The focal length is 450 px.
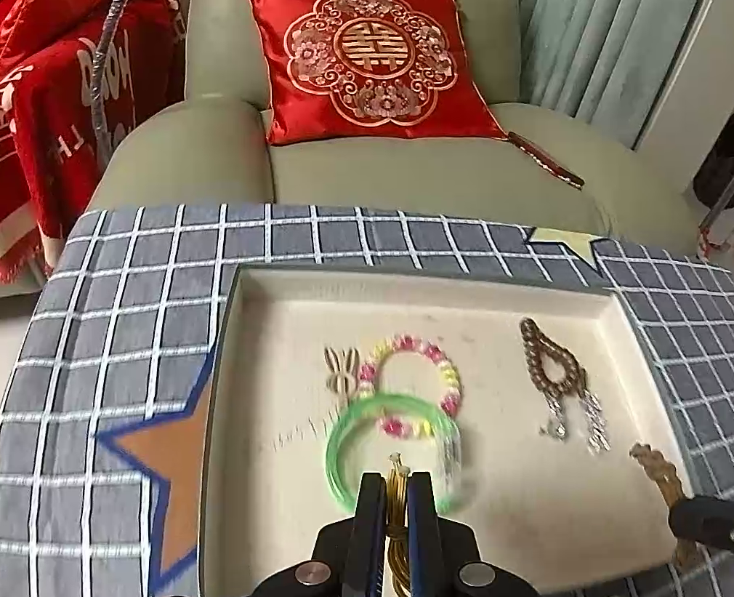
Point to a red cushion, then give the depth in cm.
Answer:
[372,63], 70.9 cm

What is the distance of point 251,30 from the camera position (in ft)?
2.54

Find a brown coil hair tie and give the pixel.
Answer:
(554, 369)

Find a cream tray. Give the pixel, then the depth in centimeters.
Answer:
[612,363], 31.6 centimeters

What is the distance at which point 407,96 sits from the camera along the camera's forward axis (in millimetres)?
725

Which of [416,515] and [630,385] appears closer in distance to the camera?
[416,515]

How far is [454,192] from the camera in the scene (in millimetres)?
620

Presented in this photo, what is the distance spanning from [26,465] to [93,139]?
60.6cm

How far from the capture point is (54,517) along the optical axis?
18.9 cm

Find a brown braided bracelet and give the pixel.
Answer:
(659,470)

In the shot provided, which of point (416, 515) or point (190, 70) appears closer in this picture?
point (416, 515)

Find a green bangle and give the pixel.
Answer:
(347, 449)

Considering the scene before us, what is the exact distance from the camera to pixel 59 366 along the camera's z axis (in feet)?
0.84

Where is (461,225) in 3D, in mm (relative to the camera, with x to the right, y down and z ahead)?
(87, -70, 410)

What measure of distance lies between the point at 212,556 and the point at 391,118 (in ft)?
2.29

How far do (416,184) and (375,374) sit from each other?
414mm

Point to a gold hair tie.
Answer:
(399,565)

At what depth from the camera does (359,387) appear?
26.9cm

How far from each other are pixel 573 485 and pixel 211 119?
0.69 meters

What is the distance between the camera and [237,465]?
22.6cm

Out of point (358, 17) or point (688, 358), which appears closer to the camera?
point (688, 358)

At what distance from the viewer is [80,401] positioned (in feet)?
0.80

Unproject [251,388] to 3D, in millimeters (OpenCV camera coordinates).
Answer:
(-70, 53, 261)
